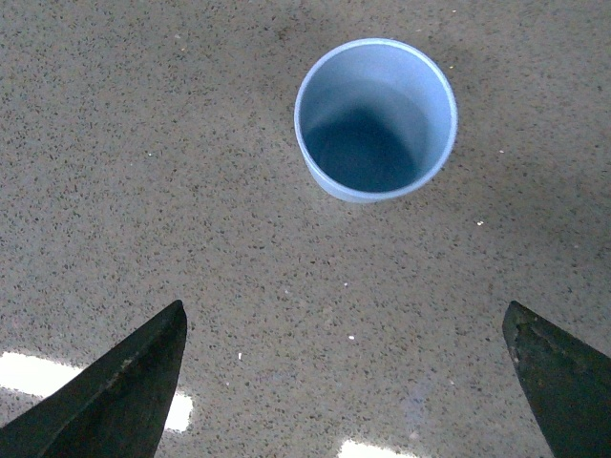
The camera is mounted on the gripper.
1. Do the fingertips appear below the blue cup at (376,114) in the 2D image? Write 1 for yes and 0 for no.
1
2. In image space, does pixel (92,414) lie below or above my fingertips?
below
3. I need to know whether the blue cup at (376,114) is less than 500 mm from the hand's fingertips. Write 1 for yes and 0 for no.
1
